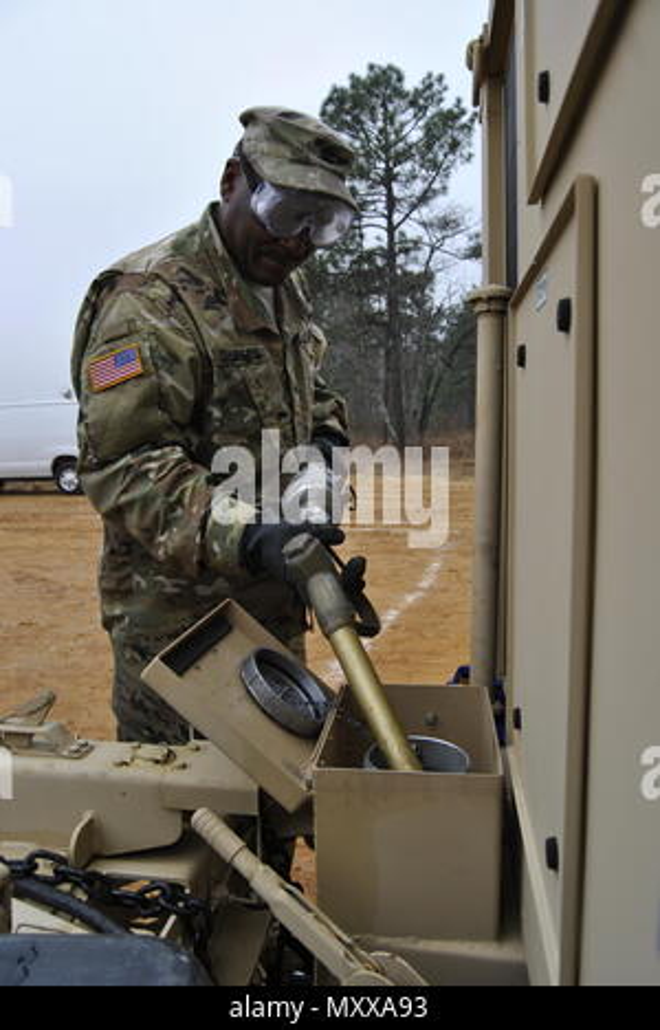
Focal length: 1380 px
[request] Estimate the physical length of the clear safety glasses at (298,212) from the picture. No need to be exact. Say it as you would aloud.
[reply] Eighteen centimetres
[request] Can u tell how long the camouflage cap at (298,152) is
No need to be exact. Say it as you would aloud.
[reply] Twenty-five centimetres
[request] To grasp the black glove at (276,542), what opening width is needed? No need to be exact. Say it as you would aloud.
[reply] Nine centimetres
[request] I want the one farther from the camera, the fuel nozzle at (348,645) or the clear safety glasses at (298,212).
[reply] The clear safety glasses
